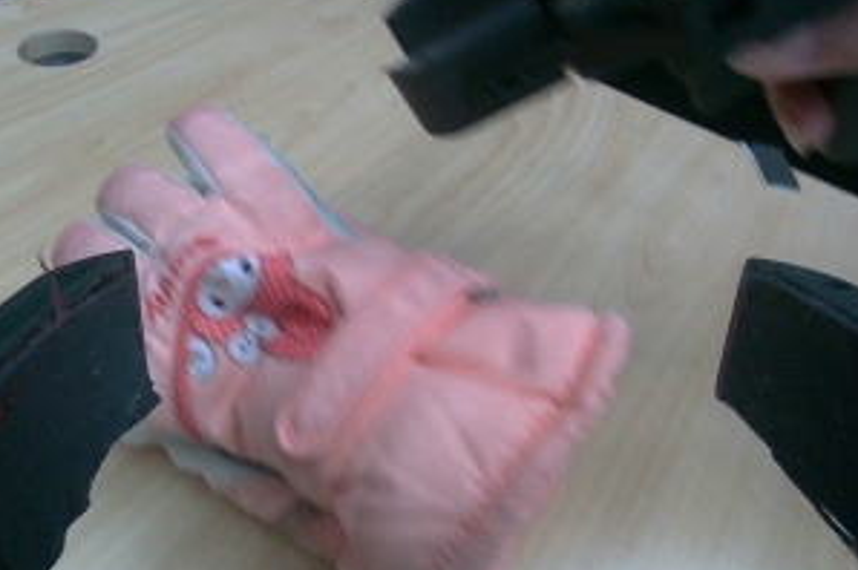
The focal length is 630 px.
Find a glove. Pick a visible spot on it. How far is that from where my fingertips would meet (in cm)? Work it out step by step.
Where the fingertips would meet: pixel (427, 301), depth ≈ 11.4 cm
Glove: pixel (341, 358), depth ≈ 16.6 cm
Ahead = object depth - fingertip depth = 16.6 - 11.4 = 5.2 cm
Right of the fingertips ≈ -1.8 cm
Down from the fingertips ≈ 1.9 cm
Straight-line distance = √(ahead² + right² + down²) = √(5.2² + (-1.8)² + 1.9²) = 5.8 cm
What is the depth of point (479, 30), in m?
0.149
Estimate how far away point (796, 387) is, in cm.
7.7
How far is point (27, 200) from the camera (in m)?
0.317
